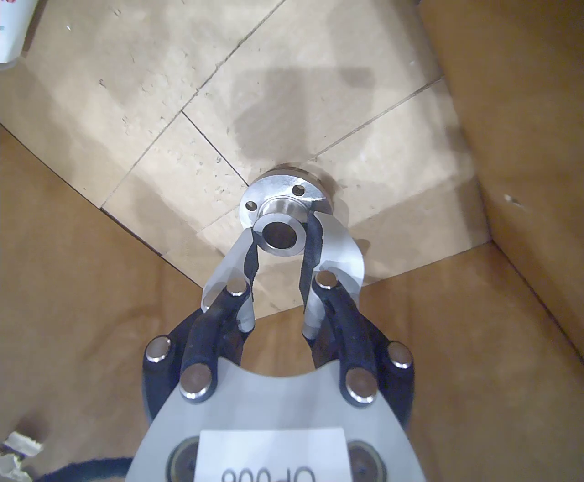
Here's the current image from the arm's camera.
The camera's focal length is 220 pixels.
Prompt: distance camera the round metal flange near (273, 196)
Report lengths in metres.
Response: It's about 0.124 m away.

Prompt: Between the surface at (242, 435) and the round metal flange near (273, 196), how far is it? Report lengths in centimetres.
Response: It's about 10.1 cm.

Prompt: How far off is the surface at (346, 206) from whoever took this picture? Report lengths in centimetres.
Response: About 13.7 cm.

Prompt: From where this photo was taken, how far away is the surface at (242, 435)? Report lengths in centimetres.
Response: Roughly 5.2 cm from the viewpoint.

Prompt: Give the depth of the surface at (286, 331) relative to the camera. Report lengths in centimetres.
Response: That's 20.2 cm.

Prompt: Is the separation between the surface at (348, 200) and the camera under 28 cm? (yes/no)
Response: yes

